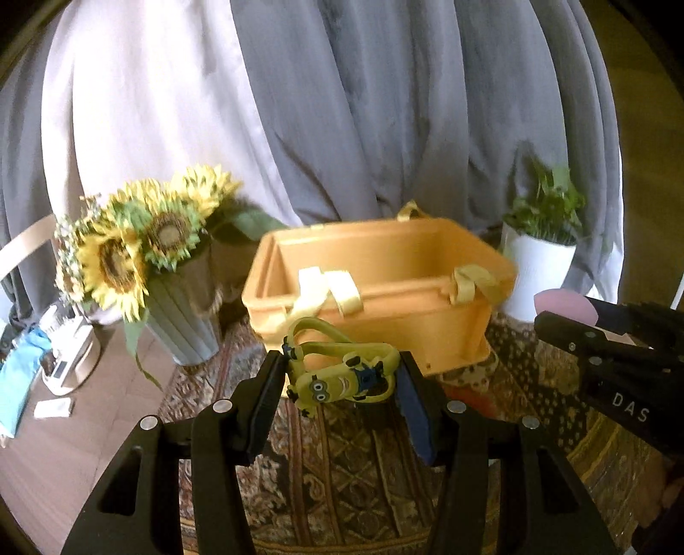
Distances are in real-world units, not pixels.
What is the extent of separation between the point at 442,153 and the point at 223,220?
13.24 inches

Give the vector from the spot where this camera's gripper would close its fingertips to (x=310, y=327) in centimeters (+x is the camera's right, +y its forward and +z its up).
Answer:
(-1.4, 0.2, 1.6)

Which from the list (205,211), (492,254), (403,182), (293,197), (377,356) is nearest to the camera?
(377,356)

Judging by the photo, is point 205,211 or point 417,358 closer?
point 205,211

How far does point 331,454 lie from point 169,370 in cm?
27.9

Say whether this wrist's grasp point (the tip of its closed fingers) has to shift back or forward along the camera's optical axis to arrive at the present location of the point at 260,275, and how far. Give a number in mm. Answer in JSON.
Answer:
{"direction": "forward", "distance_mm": 141}

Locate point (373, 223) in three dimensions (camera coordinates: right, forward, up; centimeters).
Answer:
(5.2, 38.6, 10.1)

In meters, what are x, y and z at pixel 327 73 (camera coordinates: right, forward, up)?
(-0.015, 0.267, 0.296)

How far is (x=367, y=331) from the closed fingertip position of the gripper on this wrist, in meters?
0.139

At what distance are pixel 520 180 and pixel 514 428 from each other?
50.6 cm

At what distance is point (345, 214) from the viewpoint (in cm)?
42.5

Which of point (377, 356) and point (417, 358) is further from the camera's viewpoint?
point (417, 358)

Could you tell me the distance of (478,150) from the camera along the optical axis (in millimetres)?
393

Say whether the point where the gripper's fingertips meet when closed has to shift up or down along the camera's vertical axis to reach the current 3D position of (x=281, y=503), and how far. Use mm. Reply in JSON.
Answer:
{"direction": "down", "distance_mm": 171}

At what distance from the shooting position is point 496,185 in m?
0.409

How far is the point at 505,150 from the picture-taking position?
1.135ft

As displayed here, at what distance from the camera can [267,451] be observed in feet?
0.778

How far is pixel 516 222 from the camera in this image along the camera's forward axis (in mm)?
312

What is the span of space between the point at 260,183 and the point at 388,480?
434 millimetres

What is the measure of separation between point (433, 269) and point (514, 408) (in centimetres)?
26.3

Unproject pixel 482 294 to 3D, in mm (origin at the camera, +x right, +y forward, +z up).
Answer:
(148, 243, -4)

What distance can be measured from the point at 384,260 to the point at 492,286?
0.659 ft

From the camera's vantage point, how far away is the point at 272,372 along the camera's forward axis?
96 millimetres

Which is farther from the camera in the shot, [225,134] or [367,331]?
[225,134]

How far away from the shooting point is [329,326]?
0.436 feet

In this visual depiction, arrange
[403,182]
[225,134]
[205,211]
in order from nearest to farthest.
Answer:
[205,211], [225,134], [403,182]

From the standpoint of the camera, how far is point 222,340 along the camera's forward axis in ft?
1.287
